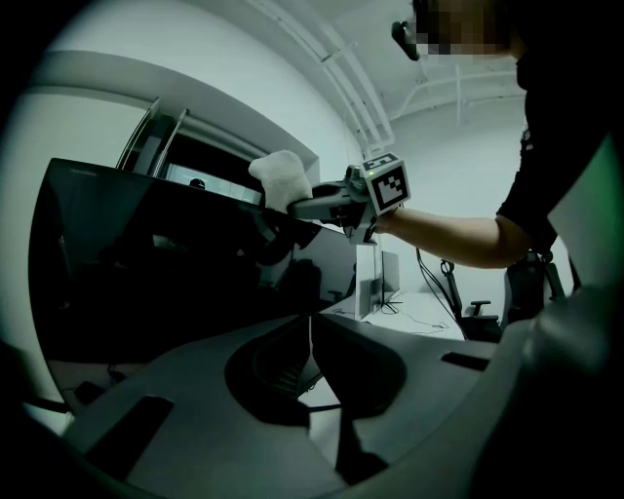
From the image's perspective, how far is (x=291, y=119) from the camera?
2.147 ft

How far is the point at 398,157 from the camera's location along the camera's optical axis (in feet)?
0.564

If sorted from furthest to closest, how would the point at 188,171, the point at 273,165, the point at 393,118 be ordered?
the point at 393,118 > the point at 188,171 > the point at 273,165

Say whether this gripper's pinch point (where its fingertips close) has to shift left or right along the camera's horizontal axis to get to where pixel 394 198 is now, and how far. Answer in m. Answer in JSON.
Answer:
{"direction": "right", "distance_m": 0.116}

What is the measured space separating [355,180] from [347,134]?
168.6cm

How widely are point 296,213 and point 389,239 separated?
6.023 ft

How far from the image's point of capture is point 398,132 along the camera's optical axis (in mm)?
1669

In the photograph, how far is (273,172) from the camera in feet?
0.621

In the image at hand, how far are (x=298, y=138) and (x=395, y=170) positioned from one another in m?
0.718

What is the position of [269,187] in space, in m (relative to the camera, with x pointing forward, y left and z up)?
(0.202, 0.060, 0.085)

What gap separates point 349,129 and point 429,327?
2135 mm

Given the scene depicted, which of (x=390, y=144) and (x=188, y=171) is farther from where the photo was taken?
(x=390, y=144)

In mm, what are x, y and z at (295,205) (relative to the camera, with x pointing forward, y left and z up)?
(226, 24, 64)

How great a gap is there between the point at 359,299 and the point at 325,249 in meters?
0.954

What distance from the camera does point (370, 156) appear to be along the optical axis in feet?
5.573

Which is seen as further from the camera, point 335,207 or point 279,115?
point 279,115

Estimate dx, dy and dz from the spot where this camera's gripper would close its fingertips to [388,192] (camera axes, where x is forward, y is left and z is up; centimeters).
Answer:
(7.9, -10.3, 13.0)

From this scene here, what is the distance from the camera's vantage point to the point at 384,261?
3.167 ft

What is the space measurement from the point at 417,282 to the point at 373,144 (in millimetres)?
1869

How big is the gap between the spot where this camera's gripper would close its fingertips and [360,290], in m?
1.144

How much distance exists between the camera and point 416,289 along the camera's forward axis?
1520mm

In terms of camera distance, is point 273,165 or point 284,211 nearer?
point 273,165

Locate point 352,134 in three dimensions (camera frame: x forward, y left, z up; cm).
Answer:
(158.4, -53.5, 143.9)

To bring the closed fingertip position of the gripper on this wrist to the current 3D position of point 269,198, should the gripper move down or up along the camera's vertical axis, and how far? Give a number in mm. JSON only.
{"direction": "up", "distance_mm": 127}

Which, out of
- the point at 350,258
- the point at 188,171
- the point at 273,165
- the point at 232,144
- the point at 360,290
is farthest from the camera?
the point at 360,290

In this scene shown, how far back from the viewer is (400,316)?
2.907 feet

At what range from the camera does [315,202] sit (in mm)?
218
